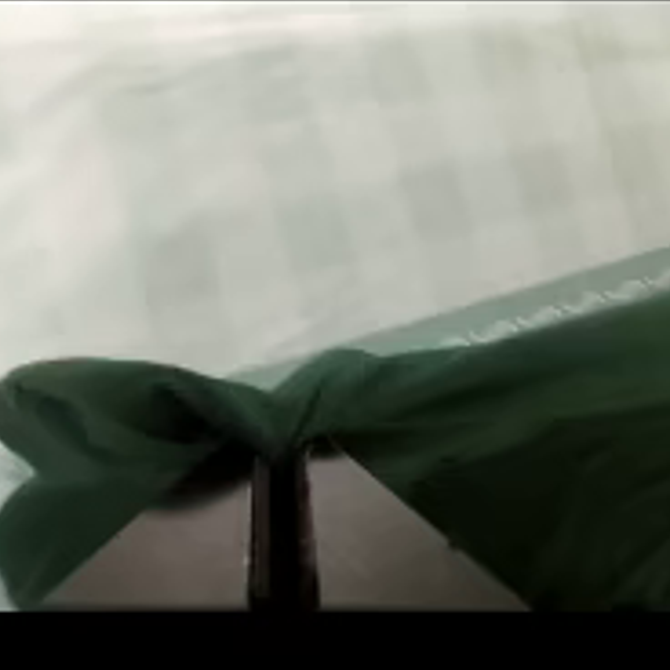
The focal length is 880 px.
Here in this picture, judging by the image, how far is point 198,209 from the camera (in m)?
0.42

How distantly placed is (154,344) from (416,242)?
0.513 feet

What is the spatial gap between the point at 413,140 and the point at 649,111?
0.18m

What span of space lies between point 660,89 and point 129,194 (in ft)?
1.19

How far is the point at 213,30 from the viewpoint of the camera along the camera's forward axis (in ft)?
1.45

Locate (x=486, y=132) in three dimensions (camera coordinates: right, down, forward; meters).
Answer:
(0.087, -0.117, 0.507)

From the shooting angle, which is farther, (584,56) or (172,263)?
(584,56)

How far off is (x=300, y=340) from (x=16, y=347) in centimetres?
13.5

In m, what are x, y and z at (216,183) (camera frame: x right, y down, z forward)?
(-0.058, -0.075, 0.429)

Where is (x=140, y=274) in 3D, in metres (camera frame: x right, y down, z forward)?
(-0.091, -0.028, 0.405)

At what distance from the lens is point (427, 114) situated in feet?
1.61

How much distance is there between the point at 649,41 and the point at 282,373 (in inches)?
13.65

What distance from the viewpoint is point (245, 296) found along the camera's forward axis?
0.43m

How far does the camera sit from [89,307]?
15.42 inches

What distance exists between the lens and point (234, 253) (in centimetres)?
42.7

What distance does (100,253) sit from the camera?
39.8 centimetres

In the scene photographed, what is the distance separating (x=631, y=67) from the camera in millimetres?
567

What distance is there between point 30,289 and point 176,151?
0.325 ft

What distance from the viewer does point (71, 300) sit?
0.39 m
